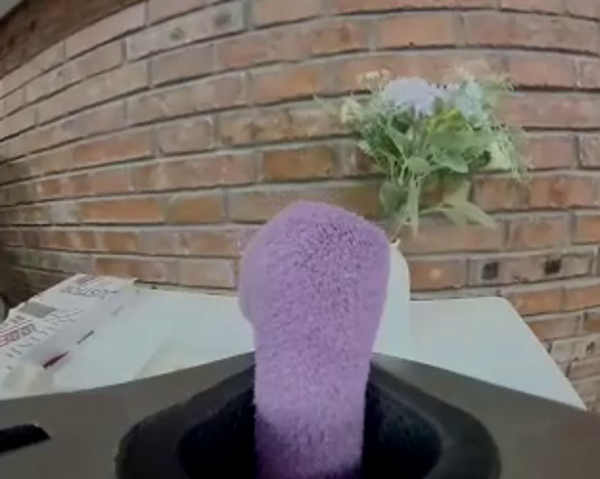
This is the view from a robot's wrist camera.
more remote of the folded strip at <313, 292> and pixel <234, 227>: Pixel <234, 227>.
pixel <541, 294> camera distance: 384 mm.
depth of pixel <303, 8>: 340 mm.
